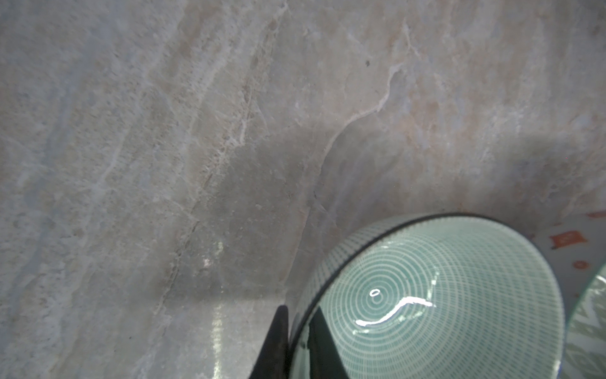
The spot at <339, 41> is at a depth of 4.5 inches.
The range from the camera to the marbled counter at pixel <164, 131> is 4.2 inches.
The celadon bowl at pixel <442, 295> is at a depth of 4.9 inches.
From the look of it, the spot at <165, 365> is 4.9 inches from the camera.
Along the camera's viewing axis, the spot at <241, 160> is 4.5 inches out.
The spot at <332, 92> appears at a camera distance of 4.6 inches.
The distance from the camera to the spot at <183, 249> comes out to 4.6 inches.
